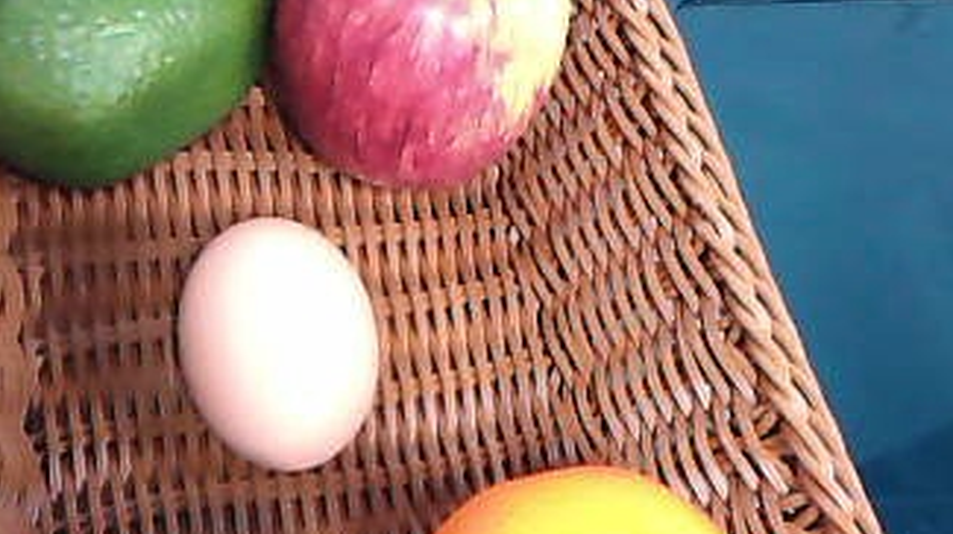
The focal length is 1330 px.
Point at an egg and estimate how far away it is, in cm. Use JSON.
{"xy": [274, 327], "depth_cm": 28.4}
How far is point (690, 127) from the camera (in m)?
0.324
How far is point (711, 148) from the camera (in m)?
0.322
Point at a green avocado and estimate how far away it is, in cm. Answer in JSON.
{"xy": [118, 39], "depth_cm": 29.1}
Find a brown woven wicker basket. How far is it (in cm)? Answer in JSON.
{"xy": [582, 306], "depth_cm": 33.8}
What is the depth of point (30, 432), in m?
0.299
